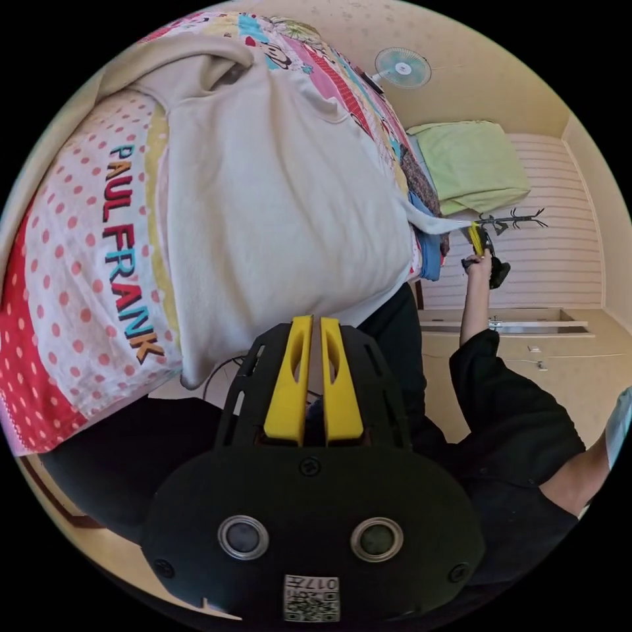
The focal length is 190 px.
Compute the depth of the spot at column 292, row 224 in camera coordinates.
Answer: I'd estimate 0.191 meters.
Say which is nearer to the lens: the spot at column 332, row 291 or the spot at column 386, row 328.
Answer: It looks like the spot at column 332, row 291 is nearer.
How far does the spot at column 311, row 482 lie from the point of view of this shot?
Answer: Looks like 0.042 meters.
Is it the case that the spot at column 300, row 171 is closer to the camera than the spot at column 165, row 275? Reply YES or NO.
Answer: NO
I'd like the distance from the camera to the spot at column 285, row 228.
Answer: Estimated at 0.185 meters.
